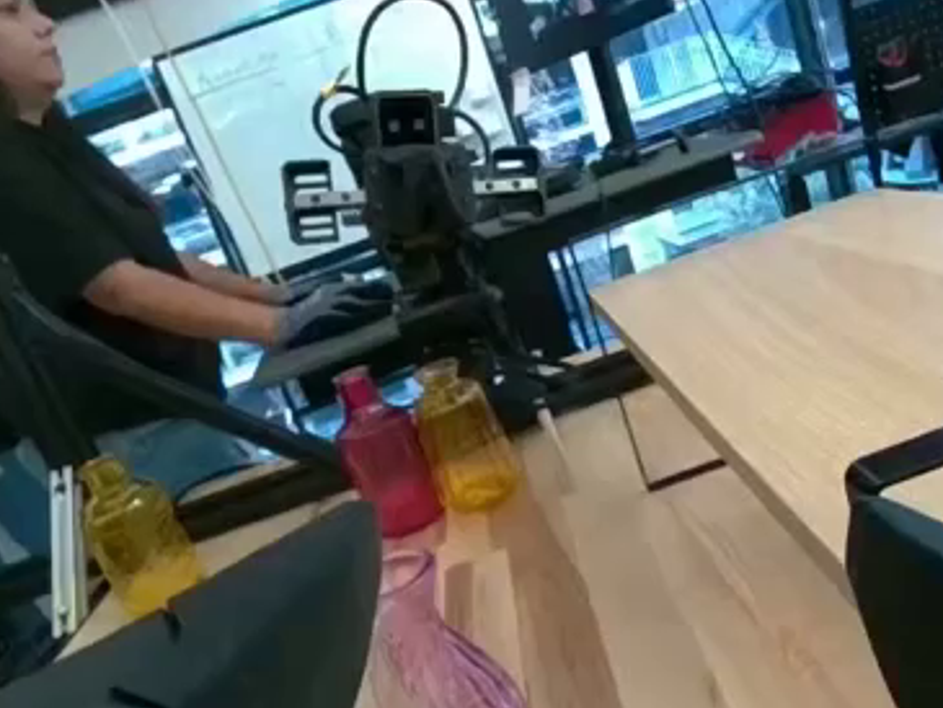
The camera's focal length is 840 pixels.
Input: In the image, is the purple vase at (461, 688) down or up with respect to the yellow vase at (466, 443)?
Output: Down
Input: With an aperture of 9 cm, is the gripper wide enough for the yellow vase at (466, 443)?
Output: Yep
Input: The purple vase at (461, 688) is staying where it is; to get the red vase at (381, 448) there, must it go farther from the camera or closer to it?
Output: Closer
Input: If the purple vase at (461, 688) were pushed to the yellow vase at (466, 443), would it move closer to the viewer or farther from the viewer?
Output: Farther
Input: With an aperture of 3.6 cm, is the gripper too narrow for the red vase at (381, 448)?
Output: Yep
